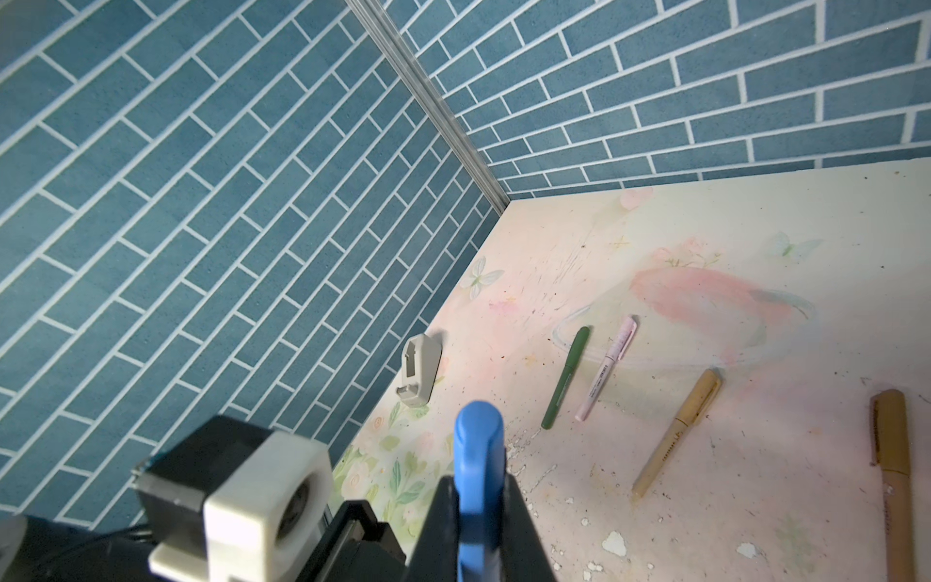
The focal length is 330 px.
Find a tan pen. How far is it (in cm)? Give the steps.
Location: (706, 389)
Edge pixels: (634, 498), (717, 371)
Size in pixels = sqrt((717 - 634)^2 + (498 - 371)^2) = 152 px
Actual size: about 14.4 cm
Depth = focal length * actual size / size in pixels = 330 * 14.4 / 152 = 31.3 cm
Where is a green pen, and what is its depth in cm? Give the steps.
Location: (580, 340)
Edge pixels: (546, 429), (585, 326)
Size in pixels = sqrt((585 - 546)^2 + (429 - 326)^2) = 110 px
Actual size: about 14.0 cm
Depth = focal length * actual size / size in pixels = 330 * 14.0 / 110 = 42.0 cm
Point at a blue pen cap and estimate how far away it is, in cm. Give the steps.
Location: (480, 423)
Edge pixels: (457, 491), (501, 491)
Size in pixels = 501 - 457 = 44 px
Actual size: about 1.1 cm
Depth = focal length * actual size / size in pixels = 330 * 1.1 / 44 = 8.3 cm
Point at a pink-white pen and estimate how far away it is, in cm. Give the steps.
Location: (628, 326)
Edge pixels: (580, 421), (633, 318)
Size in pixels = sqrt((633 - 580)^2 + (421 - 318)^2) = 116 px
Actual size: about 13.9 cm
Depth = focal length * actual size / size in pixels = 330 * 13.9 / 116 = 39.5 cm
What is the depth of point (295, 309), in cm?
60.2
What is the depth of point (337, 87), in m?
0.59
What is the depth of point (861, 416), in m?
0.26
